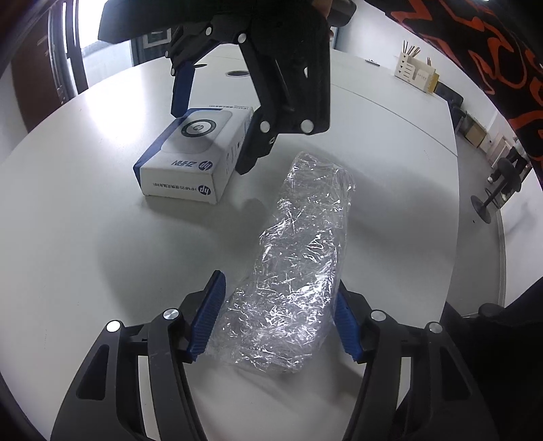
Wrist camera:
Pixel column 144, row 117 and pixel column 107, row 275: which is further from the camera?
pixel column 144, row 117
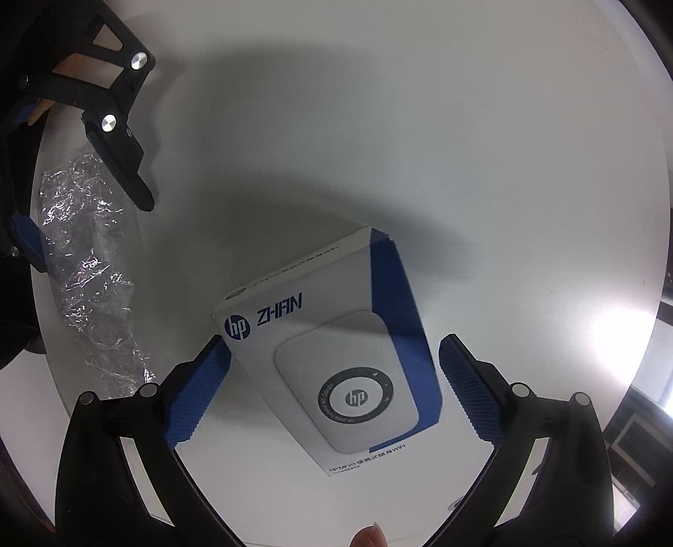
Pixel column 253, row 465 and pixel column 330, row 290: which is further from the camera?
pixel column 253, row 465
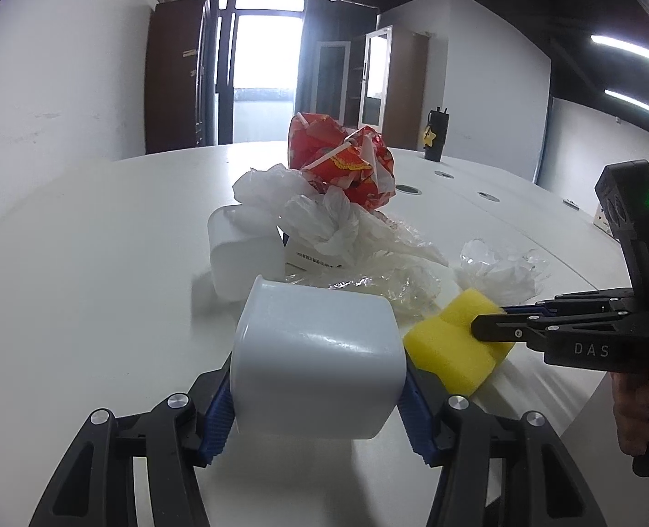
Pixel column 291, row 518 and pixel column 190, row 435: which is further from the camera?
pixel column 291, row 518
